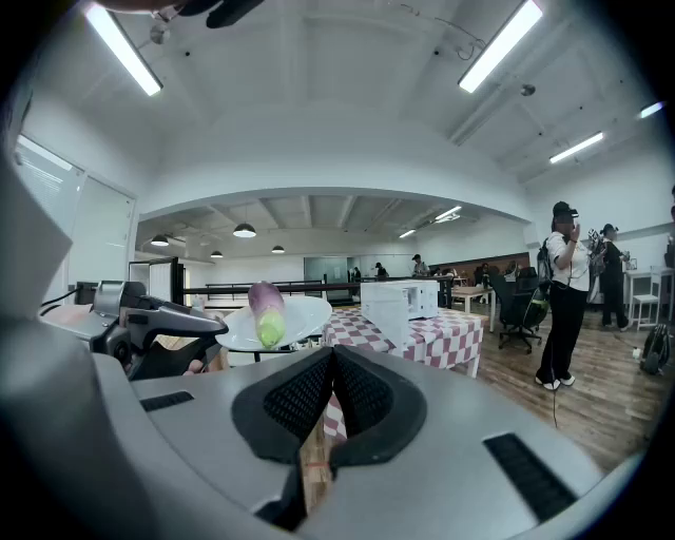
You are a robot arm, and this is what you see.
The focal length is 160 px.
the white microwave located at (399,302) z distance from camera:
60.3 cm
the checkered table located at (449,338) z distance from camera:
71.9 cm
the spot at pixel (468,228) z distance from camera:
473.2 cm
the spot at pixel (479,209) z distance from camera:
238.3 cm
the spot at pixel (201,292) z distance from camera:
176.6 cm
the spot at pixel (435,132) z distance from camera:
218.9 cm
